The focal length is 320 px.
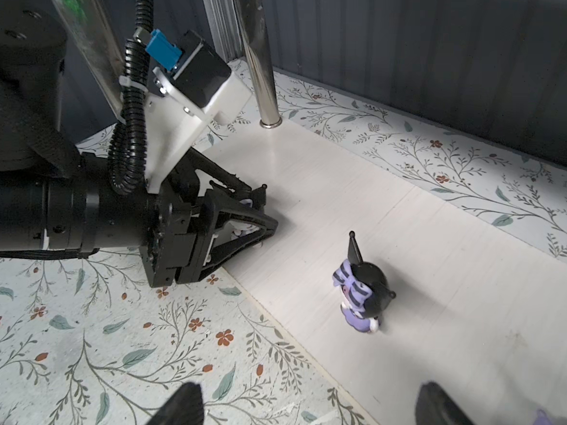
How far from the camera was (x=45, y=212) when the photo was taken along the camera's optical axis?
0.195 metres

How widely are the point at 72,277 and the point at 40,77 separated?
0.307 meters

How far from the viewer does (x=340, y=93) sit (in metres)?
0.616

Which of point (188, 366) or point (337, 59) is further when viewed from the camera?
point (337, 59)

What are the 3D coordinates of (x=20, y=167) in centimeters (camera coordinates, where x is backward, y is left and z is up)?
(-17.4, 13.0, 2.1)

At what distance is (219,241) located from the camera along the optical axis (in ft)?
0.931

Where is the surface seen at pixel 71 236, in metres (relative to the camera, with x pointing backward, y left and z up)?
(-0.205, 0.125, -0.013)

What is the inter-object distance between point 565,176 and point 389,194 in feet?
0.898

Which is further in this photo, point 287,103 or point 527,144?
point 287,103

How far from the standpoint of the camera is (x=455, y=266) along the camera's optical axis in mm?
266

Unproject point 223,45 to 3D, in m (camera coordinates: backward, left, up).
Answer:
(-0.801, 0.139, 0.378)

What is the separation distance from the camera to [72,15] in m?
0.258

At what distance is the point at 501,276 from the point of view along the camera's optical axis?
25.4 centimetres

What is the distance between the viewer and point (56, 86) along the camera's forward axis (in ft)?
0.547

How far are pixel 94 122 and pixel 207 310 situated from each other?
1.685 ft

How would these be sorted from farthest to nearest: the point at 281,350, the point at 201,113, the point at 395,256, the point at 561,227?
the point at 561,227 → the point at 281,350 → the point at 395,256 → the point at 201,113

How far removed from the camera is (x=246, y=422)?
27.4 centimetres

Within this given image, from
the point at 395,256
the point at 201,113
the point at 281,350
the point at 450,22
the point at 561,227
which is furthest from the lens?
the point at 450,22

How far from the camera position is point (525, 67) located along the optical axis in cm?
40.9

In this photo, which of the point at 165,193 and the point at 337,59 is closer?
the point at 165,193

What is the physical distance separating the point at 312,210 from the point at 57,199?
0.680 feet

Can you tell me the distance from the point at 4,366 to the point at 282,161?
1.105 ft

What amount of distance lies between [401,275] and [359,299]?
8.4 cm
